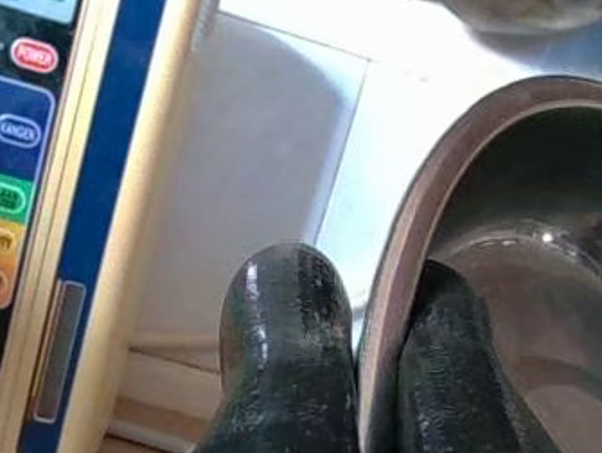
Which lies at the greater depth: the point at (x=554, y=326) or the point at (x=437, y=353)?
That would be the point at (x=554, y=326).

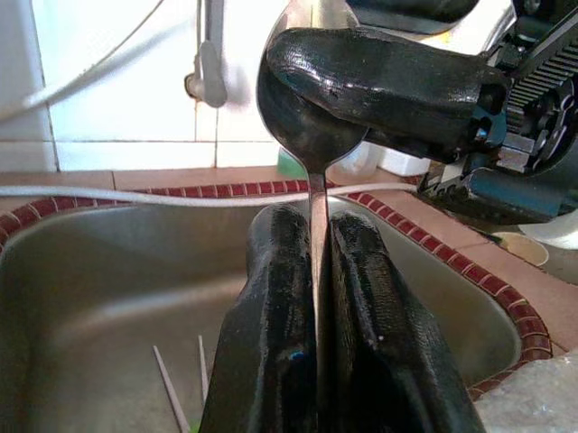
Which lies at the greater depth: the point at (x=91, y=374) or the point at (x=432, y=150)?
That would be the point at (x=91, y=374).

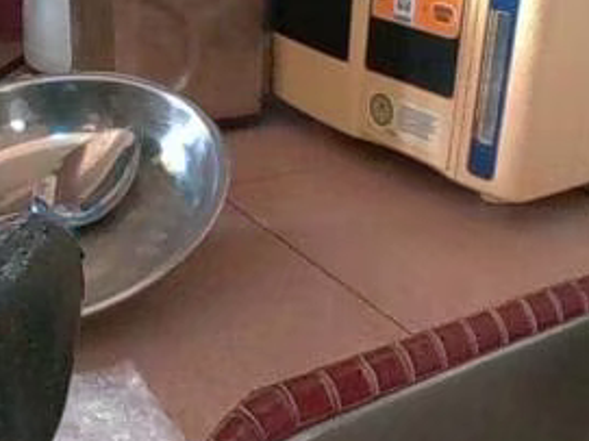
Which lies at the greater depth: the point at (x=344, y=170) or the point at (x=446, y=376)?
That would be the point at (x=344, y=170).

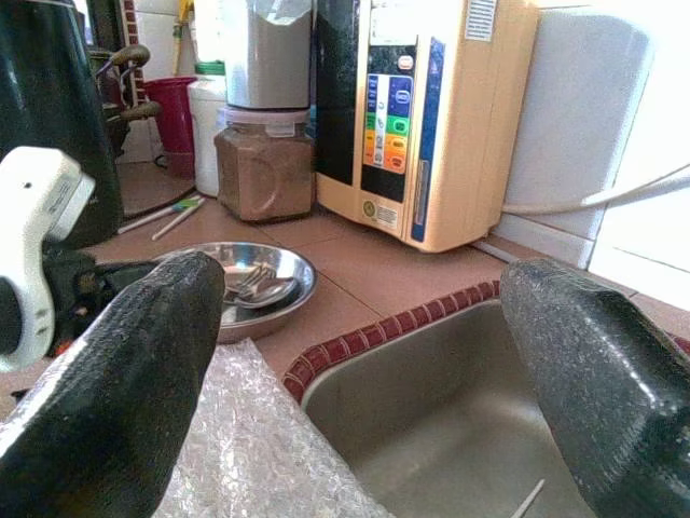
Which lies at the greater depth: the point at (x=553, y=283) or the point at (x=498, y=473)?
That would be the point at (x=498, y=473).

